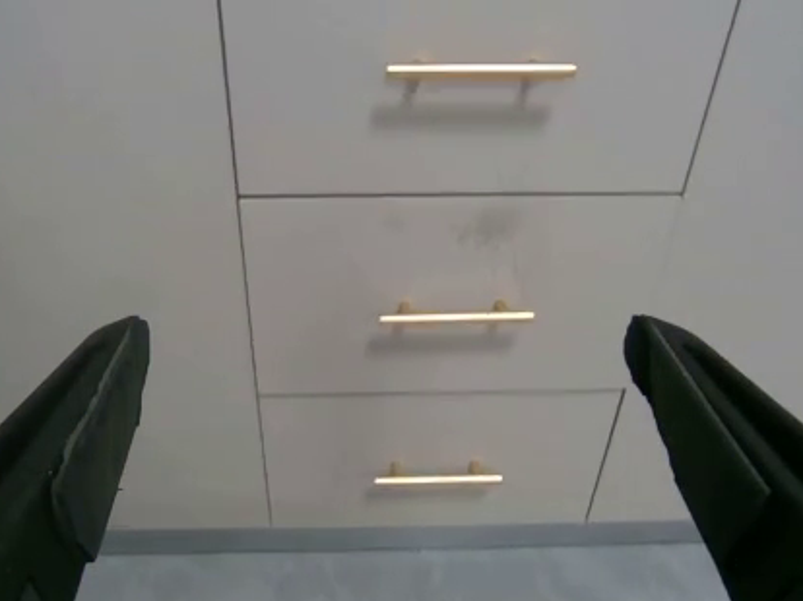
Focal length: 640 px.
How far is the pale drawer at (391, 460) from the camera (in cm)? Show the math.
Real size ≈ 41.0 cm
Endpoints: (269, 462), (602, 457)
Size in pixels = √((602 − 269)² + (462 − 457)²) = 333 px
Depth = focal length × real size ÷ size in pixels = 640 × 41.0 ÷ 333 = 78.8 cm
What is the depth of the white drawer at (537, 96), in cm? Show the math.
Real size ≈ 40.1 cm
Endpoints: (231, 96), (706, 96)
Size in pixels = 706 − 231 = 475 px
Depth = focal length × real size ÷ size in pixels = 640 × 40.1 ÷ 475 = 54.0 cm
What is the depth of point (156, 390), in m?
0.70
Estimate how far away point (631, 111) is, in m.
0.54
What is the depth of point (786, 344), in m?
0.69
